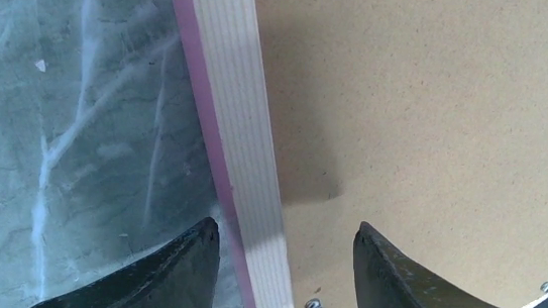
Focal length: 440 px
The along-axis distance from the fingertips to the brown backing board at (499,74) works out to 6.8 centimetres.
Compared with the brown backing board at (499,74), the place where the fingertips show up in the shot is lower.
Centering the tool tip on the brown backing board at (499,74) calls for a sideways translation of 8.7 centimetres to the right.
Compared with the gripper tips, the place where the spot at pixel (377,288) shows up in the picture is lower.
